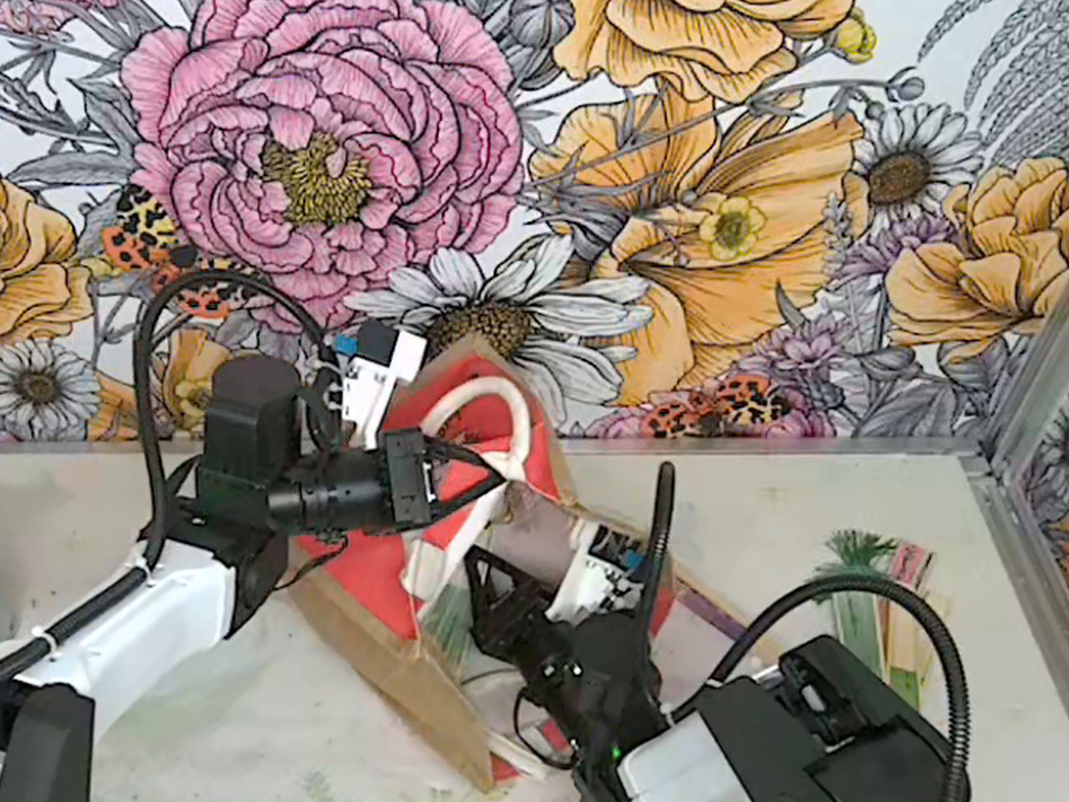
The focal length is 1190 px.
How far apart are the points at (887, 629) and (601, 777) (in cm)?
36.6
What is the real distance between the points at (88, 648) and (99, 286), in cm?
61.8
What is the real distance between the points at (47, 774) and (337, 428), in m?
0.360
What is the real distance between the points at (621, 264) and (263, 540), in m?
0.536
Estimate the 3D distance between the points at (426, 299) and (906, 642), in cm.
53.6
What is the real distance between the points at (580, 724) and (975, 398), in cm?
65.3
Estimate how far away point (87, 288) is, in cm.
112.7
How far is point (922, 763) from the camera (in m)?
0.634
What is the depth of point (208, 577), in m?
0.695
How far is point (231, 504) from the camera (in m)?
0.768
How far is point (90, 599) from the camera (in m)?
0.623
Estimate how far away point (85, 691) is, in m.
0.567
